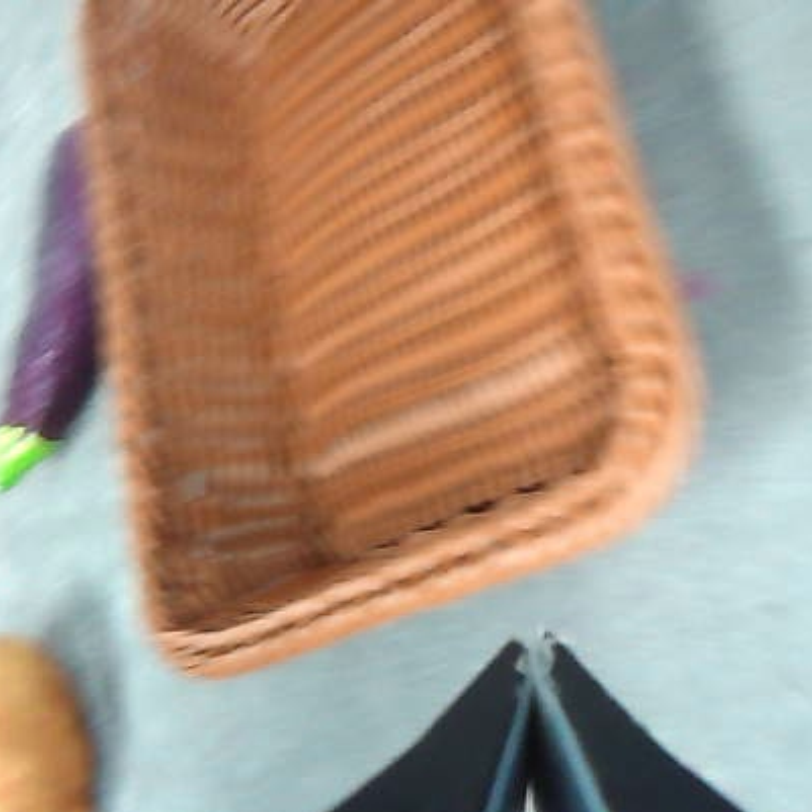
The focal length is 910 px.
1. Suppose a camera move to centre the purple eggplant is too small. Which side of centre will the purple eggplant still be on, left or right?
left
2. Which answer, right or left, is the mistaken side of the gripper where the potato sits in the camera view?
right
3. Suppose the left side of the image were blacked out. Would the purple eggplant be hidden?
yes
